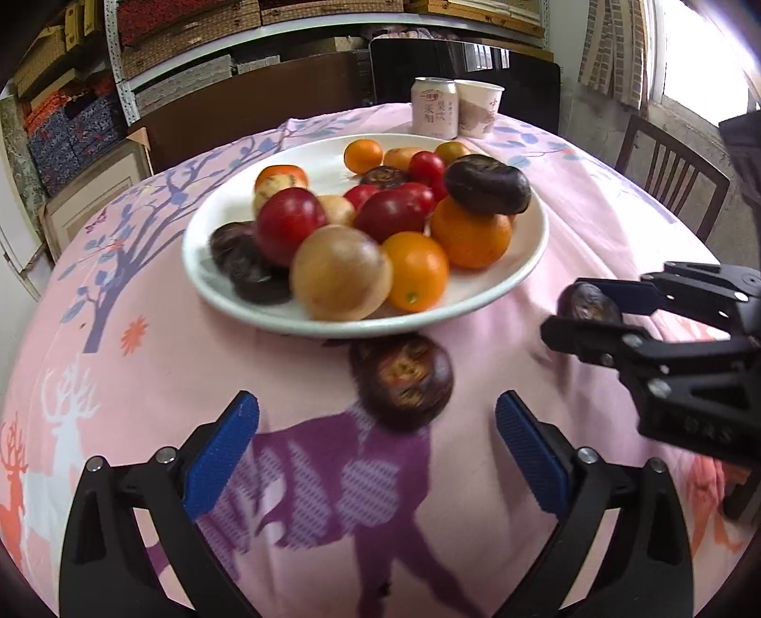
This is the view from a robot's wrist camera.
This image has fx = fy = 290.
Numbering them 1 and 2 from the right in this photo, which gets number 1, the fruit near (339, 271) or the paper cup?

the paper cup

Moving your eyes upward from the bottom of the picture, which do you hit first: the paper cup or the fruit near (339, 271)?

the fruit

Which side of the fruit near (339, 271) would I tap, left or right as seen in the image, to move it closer to the paper cup?

left

Which is nearer to bumping into the top border of the picture: the fruit near (339, 271) or the paper cup?

the paper cup

Adding atmospheric haze in post, where far objects fade toward gray, which of the paper cup or the fruit near (339, 271) would fade more toward gray?

the paper cup

